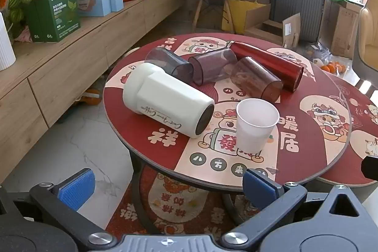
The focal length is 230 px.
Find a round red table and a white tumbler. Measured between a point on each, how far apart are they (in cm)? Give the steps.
Round red table: at (319, 154), depth ≈ 32.6 cm
White tumbler: at (168, 100), depth ≈ 34.2 cm
Gap across the image ≈ 27.1 cm
Depth gap = 34.2 - 32.6 = 1.6 cm
Distance = sqrt(gap across the image^2 + depth gap^2) = sqrt(27.1^2 + 1.6^2) = 27.1 cm
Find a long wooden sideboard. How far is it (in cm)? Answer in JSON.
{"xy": [17, 80], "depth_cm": 58.3}
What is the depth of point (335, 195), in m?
0.074
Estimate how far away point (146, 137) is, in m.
0.375
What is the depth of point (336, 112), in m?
0.405
